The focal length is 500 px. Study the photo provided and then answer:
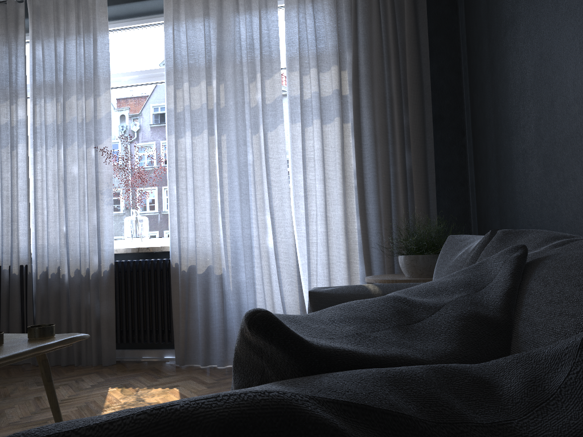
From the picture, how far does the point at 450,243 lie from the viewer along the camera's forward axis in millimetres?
1862

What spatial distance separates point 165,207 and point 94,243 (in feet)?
2.00

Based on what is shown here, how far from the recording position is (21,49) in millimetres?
3895

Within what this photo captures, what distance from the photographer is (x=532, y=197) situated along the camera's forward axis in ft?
6.24

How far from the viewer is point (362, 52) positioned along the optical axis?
131 inches

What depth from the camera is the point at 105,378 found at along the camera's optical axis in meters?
3.22

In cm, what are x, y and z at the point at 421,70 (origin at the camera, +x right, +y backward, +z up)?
(83, -324, 100)

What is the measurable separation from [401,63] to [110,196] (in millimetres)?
2234

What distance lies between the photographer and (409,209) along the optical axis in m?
3.25

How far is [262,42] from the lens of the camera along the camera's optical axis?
135 inches

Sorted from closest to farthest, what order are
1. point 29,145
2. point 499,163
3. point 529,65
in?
point 529,65 < point 499,163 < point 29,145

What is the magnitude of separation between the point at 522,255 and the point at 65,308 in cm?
356

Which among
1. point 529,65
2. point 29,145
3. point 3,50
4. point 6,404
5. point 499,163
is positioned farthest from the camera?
point 29,145

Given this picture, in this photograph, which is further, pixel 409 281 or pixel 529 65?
pixel 409 281

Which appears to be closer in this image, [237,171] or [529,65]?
[529,65]

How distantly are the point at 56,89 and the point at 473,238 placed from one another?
10.8 ft

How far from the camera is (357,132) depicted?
3.28m

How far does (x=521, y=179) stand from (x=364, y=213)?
130 cm

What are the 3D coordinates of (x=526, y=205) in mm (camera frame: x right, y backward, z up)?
(923, -1980, 82)

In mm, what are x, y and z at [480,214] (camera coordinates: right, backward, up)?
(1129, -3020, 74)

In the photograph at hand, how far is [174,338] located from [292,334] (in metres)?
3.27

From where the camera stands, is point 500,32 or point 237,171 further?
point 237,171

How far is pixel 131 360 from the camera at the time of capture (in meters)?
3.74
